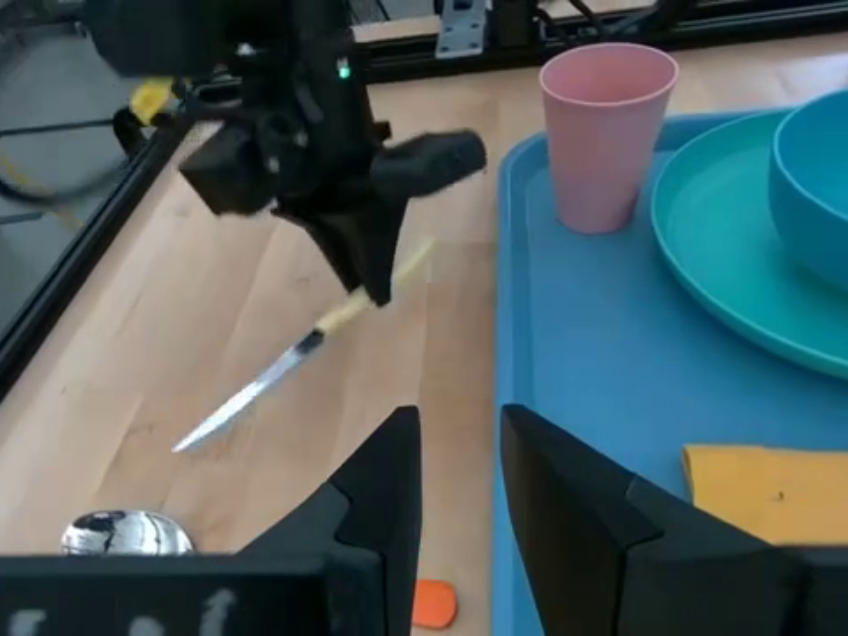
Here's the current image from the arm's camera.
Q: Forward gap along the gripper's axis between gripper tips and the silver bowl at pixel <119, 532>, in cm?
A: 15.0 cm
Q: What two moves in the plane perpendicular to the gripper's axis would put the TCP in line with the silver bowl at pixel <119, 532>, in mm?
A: 162 mm to the left, 152 mm down
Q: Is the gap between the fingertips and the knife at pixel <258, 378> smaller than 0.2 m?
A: nope
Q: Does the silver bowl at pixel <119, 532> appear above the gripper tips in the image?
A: nope
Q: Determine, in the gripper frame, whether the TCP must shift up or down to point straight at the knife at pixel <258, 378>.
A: down
